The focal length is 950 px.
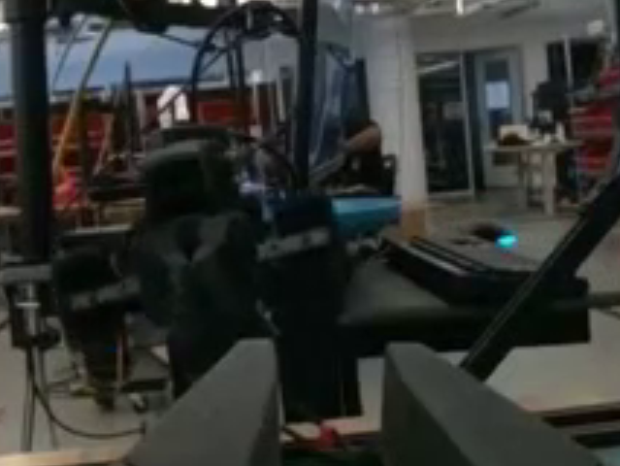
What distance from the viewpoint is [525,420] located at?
0.280 feet

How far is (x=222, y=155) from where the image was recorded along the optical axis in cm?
57.1

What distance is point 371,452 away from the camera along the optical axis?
62.3 cm

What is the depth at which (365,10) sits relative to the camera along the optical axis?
4656 mm

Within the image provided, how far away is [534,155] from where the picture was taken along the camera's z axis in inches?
182.72
